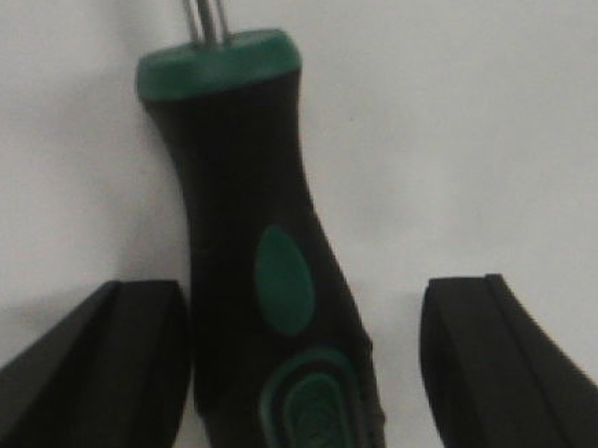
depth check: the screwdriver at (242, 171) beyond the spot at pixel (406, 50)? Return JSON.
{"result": false}
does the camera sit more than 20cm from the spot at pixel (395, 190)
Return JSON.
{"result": false}
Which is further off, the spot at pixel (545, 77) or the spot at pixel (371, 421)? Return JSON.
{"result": "spot at pixel (545, 77)"}
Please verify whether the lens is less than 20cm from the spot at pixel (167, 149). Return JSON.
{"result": true}
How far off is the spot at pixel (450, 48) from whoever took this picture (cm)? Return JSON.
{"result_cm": 13.4}
